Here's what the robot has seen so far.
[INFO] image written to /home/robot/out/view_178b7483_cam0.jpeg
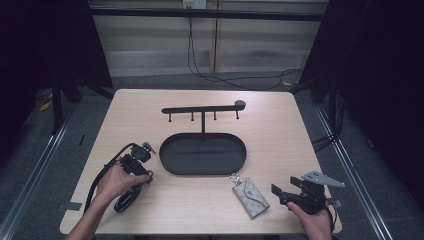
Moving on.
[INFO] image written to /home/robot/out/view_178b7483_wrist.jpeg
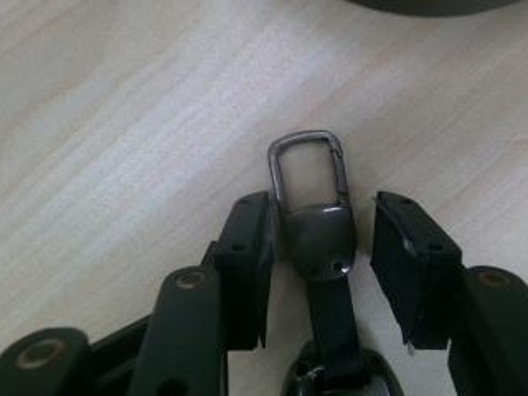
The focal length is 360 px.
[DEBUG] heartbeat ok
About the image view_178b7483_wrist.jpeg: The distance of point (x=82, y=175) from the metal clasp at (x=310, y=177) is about 2.7 inches.
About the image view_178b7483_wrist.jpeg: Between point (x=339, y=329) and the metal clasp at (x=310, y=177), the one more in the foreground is point (x=339, y=329).
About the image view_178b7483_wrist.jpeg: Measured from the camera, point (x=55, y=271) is 4.4 inches away.
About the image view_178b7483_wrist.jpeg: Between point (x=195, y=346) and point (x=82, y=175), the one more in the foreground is point (x=195, y=346).
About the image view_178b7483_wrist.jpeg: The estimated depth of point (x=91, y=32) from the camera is 4.1 inches.
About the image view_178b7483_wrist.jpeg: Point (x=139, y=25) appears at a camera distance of 4.0 inches.
